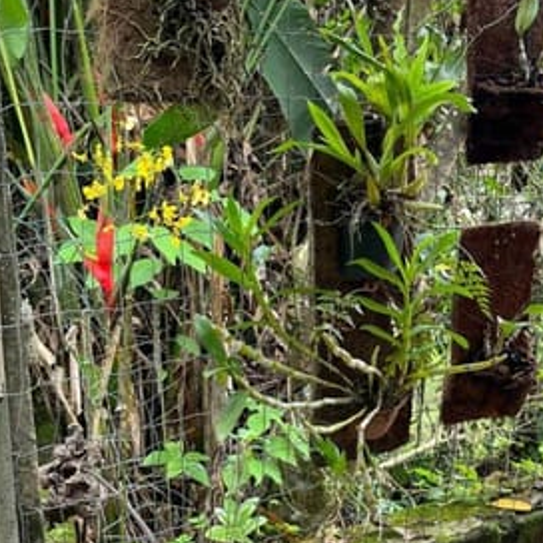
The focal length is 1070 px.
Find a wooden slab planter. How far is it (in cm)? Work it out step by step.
Location: (354, 338)
Opposite edges: (326, 158), (370, 450)
Apparent span = √((370 - 326)² + (450 - 158)²) = 295 px
Physical span ≈ 47.6 cm
Distance = focal length × physical span / apparent span = 1070 × 47.6 / 295 = 172.7 cm
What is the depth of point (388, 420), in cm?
182.4
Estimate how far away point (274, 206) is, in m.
2.17
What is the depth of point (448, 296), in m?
1.84
